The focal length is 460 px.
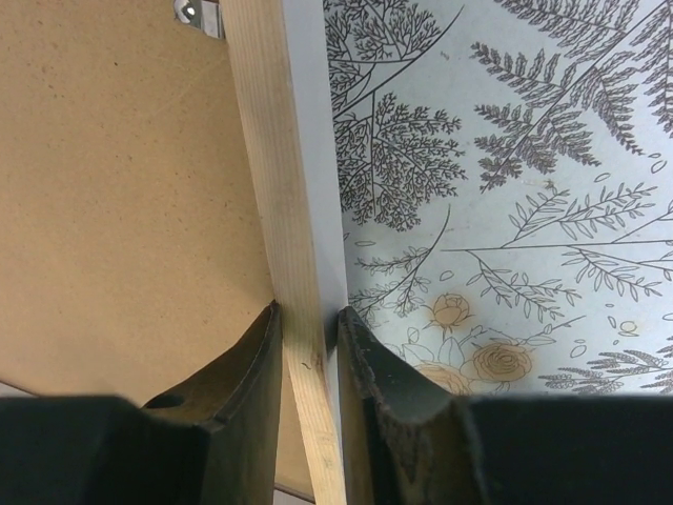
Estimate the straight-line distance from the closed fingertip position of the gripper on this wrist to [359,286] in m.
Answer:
0.077

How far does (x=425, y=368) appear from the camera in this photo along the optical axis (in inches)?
9.53

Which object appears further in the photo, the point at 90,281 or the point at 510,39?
the point at 90,281

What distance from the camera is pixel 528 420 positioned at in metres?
0.032

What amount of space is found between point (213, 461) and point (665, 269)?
193 millimetres

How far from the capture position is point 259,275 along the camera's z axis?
15.2 centimetres

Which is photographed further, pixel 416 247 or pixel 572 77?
pixel 416 247

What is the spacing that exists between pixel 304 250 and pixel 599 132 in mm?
112

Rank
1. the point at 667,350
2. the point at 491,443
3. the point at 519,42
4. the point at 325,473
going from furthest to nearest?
the point at 667,350, the point at 325,473, the point at 519,42, the point at 491,443

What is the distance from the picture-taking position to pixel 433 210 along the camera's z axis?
192 millimetres

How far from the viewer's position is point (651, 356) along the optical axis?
0.205 m

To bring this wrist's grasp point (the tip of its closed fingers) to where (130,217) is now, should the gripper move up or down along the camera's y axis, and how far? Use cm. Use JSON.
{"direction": "up", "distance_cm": 3.2}

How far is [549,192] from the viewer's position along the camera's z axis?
17.7 cm

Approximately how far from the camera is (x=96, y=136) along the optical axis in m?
0.142

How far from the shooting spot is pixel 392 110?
174mm

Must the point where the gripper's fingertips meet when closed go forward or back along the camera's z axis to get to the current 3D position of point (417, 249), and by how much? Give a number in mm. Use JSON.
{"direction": "forward", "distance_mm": 55}

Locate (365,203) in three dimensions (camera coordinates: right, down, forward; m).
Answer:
(0.012, -0.021, 0.198)

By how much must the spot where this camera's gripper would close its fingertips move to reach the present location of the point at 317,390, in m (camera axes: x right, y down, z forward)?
(0.002, 0.029, 0.011)

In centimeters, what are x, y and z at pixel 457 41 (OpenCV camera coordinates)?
(4.1, -7.1, 15.6)

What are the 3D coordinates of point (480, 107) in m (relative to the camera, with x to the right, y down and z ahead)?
(0.051, -0.052, 0.166)

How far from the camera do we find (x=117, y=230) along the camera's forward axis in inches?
6.40

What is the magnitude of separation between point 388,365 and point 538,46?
121 millimetres

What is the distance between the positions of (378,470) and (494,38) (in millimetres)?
142

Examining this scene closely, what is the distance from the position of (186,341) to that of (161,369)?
2.9cm

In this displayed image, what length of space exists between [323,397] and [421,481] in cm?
11.1

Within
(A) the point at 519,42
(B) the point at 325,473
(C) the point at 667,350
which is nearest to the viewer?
(A) the point at 519,42

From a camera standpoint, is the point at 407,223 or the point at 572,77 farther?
the point at 407,223
